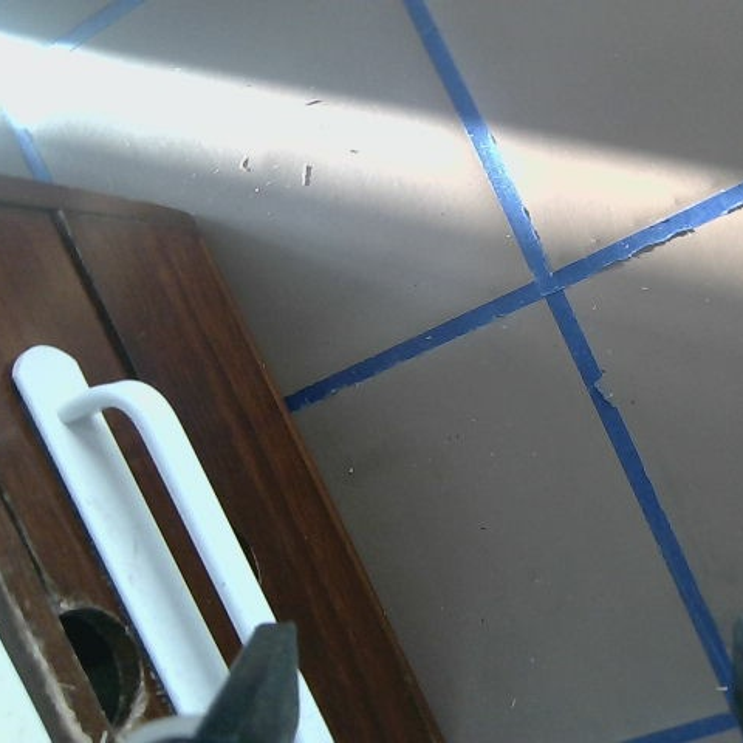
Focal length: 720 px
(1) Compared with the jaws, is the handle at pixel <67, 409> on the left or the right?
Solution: Left
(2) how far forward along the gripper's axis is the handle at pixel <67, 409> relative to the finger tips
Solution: 8 cm
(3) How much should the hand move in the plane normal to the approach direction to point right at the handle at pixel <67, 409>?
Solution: Left: 14 cm and up: 4 cm
